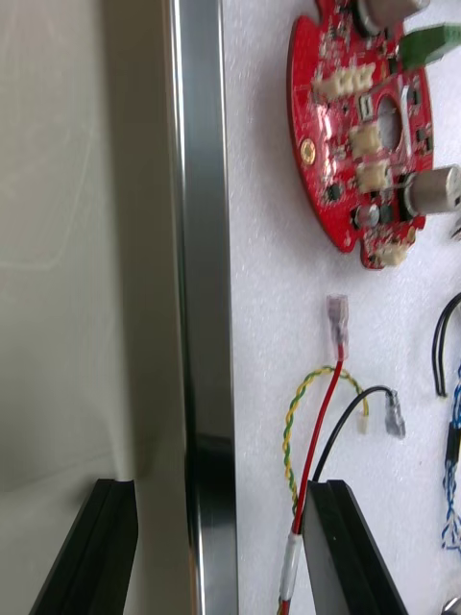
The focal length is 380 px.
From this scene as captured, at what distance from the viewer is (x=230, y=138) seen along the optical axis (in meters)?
0.11

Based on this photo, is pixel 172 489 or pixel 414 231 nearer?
pixel 172 489

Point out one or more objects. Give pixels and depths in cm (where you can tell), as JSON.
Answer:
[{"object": "round red circuit board", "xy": [360, 135], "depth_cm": 11.6}, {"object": "counter", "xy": [78, 240], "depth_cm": 9.4}, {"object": "metal tray", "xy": [203, 240]}]

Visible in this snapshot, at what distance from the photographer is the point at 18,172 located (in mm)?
86

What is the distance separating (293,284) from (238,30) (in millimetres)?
78

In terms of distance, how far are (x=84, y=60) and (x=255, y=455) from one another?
0.12m

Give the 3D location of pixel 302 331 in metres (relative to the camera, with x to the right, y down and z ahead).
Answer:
(0.028, 0.008, 0.134)

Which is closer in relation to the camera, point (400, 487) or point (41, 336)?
point (41, 336)

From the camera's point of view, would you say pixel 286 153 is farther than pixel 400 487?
No

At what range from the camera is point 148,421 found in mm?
111

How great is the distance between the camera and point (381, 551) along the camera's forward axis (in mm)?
174

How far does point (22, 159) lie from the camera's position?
0.09 meters

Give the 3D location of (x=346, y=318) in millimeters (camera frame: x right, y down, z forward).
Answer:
(46, 4, 142)

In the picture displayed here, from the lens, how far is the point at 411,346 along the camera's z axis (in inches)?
6.78

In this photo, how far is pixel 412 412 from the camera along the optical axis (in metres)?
0.18

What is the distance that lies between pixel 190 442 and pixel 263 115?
98 millimetres

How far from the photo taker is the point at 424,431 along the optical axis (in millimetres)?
185
